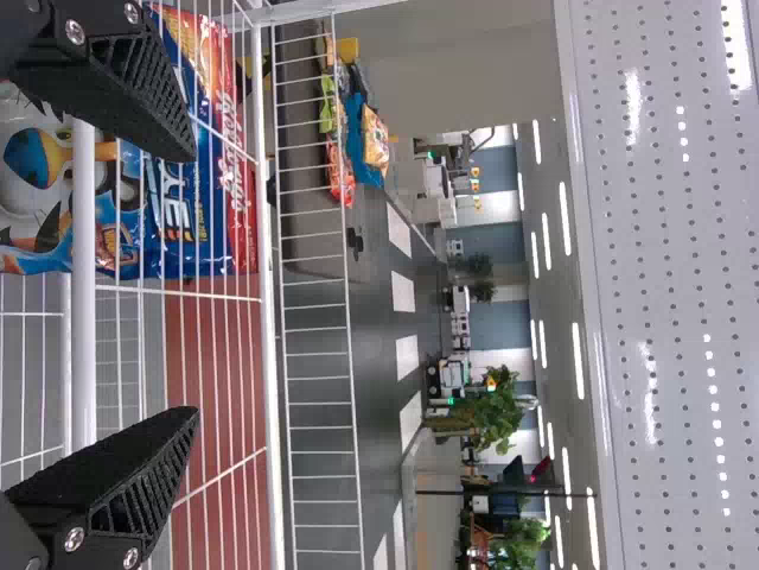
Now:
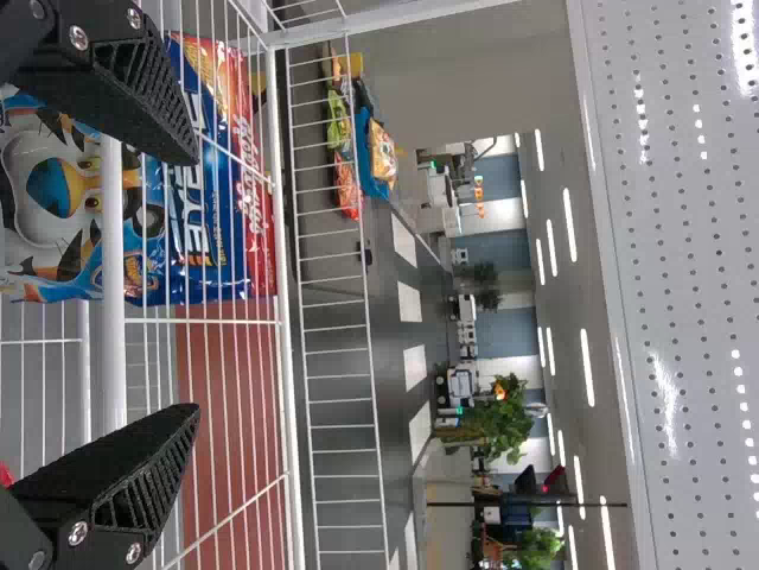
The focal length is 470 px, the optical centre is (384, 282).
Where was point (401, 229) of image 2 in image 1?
[396, 219]
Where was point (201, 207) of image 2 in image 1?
[179, 181]
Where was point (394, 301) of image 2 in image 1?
[387, 291]
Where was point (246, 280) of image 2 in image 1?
[226, 257]
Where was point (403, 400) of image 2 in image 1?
[394, 390]
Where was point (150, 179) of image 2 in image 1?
[130, 152]
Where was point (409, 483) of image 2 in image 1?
[399, 472]
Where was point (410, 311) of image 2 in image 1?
[404, 301]
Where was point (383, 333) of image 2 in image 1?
[375, 322]
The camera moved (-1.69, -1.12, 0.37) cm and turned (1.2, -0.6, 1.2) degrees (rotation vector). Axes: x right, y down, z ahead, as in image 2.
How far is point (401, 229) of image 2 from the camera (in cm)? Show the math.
Match in image 1: (396, 219)
Lens distortion: small
Corrected for the turn = (396, 219) rotated by (-1.2, 0.6, -1.2) degrees = (400, 229)
Parallax in x = 400 − 401 = -1 px, too small to triangulate
Depth by eye ≈ 667.6 cm
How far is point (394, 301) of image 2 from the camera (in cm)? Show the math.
Match in image 1: (387, 291)
Lens distortion: small
Corrected for the turn = (387, 291) rotated by (-1.2, 0.6, -1.2) degrees = (392, 301)
Parallax in x = 392 − 394 = -2 px, too small to triangulate
Depth by eye ≈ 576.0 cm
